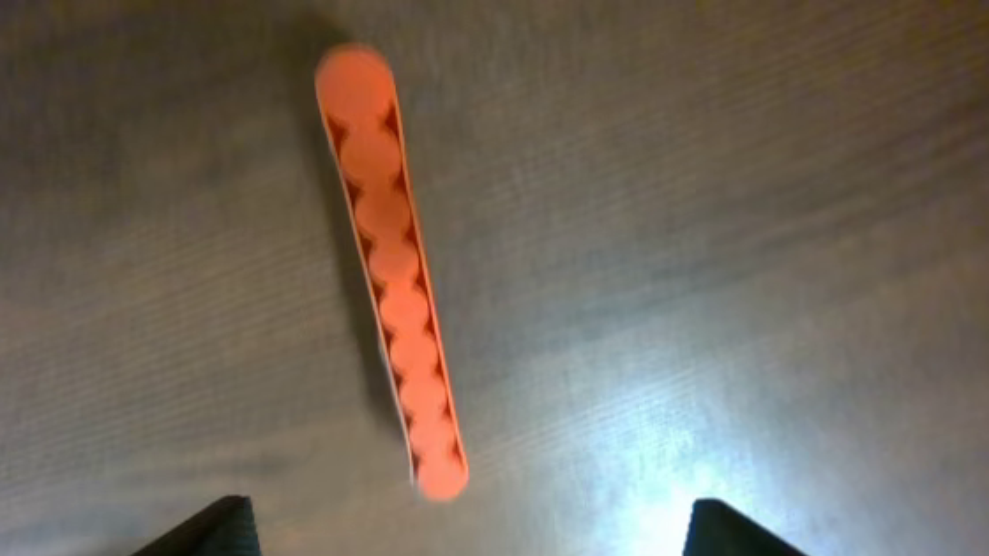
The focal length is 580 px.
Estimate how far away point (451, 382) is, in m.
0.183
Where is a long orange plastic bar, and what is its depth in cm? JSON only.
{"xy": [357, 97], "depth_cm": 13.9}
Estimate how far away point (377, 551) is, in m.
0.194
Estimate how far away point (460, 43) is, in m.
0.161
